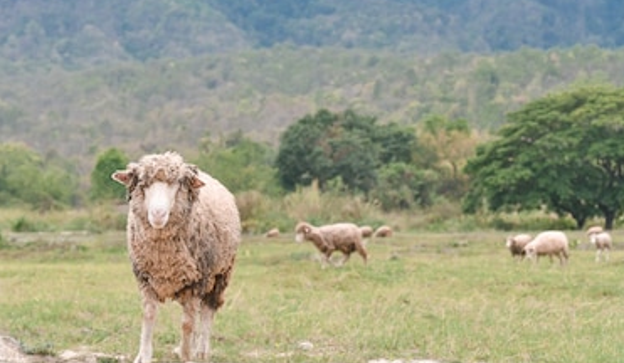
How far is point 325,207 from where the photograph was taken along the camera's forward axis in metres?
43.4

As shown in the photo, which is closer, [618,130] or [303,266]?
[303,266]

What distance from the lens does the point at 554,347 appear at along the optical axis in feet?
40.3

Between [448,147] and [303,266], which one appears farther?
[448,147]

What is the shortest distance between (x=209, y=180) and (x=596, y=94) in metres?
34.4

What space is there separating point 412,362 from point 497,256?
17079mm

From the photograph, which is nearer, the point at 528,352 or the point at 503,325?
the point at 528,352

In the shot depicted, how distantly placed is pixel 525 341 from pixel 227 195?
4098mm

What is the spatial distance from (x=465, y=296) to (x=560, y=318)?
3.22 meters

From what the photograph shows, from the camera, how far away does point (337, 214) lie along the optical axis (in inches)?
1687

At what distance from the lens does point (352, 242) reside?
24552 millimetres

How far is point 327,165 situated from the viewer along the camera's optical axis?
2048 inches

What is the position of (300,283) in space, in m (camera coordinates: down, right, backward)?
(2.03, -0.23, -20.59)

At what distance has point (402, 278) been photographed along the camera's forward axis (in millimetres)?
21011

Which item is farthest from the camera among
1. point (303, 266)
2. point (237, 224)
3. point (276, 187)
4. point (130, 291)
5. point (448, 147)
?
point (448, 147)

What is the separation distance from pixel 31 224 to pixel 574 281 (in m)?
28.5

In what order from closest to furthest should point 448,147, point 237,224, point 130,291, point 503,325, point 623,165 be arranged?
point 237,224
point 503,325
point 130,291
point 623,165
point 448,147

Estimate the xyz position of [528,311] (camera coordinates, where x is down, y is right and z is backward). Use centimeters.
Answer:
(200, 333, -1576)

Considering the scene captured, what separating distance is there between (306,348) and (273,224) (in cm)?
2675

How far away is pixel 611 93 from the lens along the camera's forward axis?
43.0 m

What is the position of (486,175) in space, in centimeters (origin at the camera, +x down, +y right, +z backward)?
(-24, 711, -4161)

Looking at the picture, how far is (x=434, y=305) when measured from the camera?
1654 cm

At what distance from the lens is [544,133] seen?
139ft
